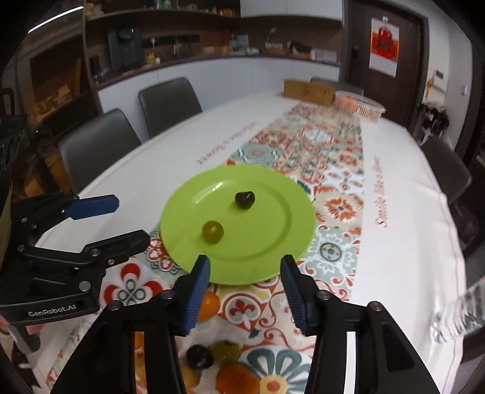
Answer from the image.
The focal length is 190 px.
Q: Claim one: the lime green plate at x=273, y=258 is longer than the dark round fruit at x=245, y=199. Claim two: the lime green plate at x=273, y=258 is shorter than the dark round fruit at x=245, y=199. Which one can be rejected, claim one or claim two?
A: claim two
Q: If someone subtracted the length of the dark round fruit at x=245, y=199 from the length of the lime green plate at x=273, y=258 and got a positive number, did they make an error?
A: no
